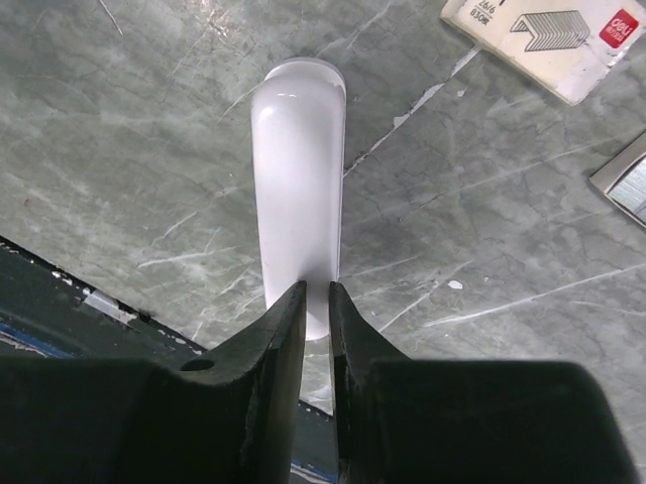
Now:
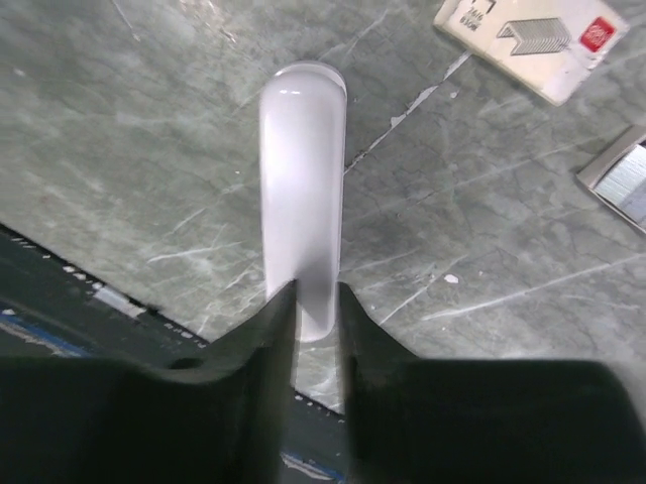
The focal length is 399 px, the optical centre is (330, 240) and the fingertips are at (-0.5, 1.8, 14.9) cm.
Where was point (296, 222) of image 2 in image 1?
[293, 227]
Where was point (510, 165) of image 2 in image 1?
[519, 168]
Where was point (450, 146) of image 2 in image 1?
[456, 148]
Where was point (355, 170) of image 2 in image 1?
[356, 173]
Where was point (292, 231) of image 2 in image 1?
[289, 237]
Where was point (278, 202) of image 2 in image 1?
[273, 207]
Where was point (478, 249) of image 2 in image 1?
[484, 254]
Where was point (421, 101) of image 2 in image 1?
[426, 99]
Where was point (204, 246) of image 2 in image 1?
[197, 251]
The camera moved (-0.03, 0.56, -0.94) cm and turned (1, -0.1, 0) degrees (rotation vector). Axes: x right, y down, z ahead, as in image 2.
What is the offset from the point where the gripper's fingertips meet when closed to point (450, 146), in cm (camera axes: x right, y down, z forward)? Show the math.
In image 1: (456, 148)
Lens distortion: small
Without the rotation = (456, 148) rotated by (-1, 0.1, 0) degrees = (456, 155)
Parallax in y = 155 − 146 = 9 px, too small to triangulate
Estimated depth ≈ 17.0 cm
Right of the camera = (x − centre x) × depth / focal length = (450 − 330) × 17.0 / 399 = 5.1 cm
Down from the camera = (y − centre y) × depth / focal length = (146 − 240) × 17.0 / 399 = -4.0 cm
Offset = (right, down, depth) − fingertips = (5.1, -4.0, 17.0) − (-0.5, 1.8, 14.9) = (5.6, -5.8, 2.1) cm
Between the fingers? no
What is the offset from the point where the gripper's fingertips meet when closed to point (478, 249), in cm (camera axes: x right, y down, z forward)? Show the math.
In image 1: (484, 254)
Lens distortion: small
Without the rotation = (484, 254) rotated by (-1, 0.1, 0) degrees = (485, 261)
Parallax in y = 261 − 249 = 12 px
Pixels from centre = 261 − 240 = 21 px
Depth = (focal length × move down − pixels from centre × move ahead) / parallax = (399 × 0.56 − 21 × (-0.94)) / 12 = (223.44 − (-19.74)) / 12 = 243.18 / 12 = 20.3 cm
Right of the camera = (x − centre x) × depth / focal length = (478 − 330) × 20.3 / 399 = 7.5 cm
Down from the camera = (y − centre y) × depth / focal length = (249 − 240) × 20.3 / 399 = 0.5 cm
Offset = (right, down, depth) − fingertips = (7.5, 0.5, 20.3) − (-0.5, 1.8, 14.9) = (8.0, -1.3, 5.4) cm
Between the fingers? no
